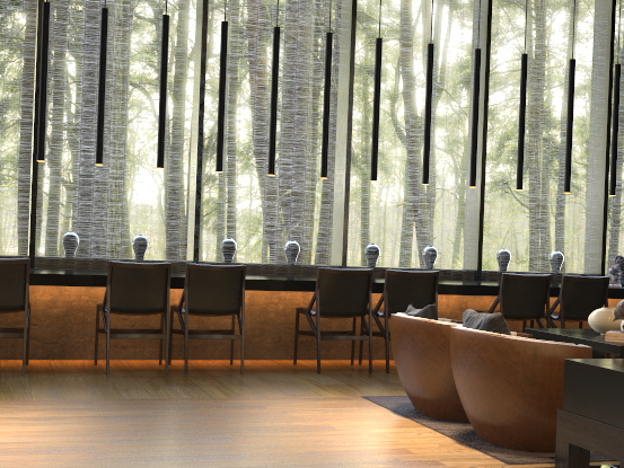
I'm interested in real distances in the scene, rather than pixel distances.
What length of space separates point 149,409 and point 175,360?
241cm

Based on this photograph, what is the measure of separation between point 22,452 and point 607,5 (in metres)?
8.60

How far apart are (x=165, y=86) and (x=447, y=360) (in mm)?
3762

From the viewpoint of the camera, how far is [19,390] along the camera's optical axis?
6.37m

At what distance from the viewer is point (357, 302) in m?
7.96

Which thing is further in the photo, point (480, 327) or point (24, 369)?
point (24, 369)

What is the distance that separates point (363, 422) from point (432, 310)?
77cm

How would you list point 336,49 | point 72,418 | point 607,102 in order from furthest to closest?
point 607,102 → point 336,49 → point 72,418

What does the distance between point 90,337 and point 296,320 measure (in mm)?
1664

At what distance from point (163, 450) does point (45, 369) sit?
2959 mm

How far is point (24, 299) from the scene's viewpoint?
23.7 feet

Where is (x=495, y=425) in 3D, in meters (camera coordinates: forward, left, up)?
(5.04, -0.93, -0.97)

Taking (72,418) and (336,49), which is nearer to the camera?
(72,418)

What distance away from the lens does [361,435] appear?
5284 millimetres

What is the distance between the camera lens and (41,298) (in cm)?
795

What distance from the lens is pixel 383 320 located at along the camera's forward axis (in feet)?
28.9

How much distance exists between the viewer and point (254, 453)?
4741 millimetres

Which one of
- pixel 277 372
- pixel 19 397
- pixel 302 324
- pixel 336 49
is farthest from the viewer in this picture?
pixel 336 49

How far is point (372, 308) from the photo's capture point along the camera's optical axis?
27.7ft

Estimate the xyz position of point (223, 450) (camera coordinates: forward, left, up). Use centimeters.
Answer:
(479, 42, -104)

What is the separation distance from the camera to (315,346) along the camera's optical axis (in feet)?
28.3

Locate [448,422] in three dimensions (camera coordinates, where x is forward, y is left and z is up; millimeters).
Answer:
(5766, -792, -1094)

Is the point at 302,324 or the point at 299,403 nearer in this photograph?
the point at 299,403
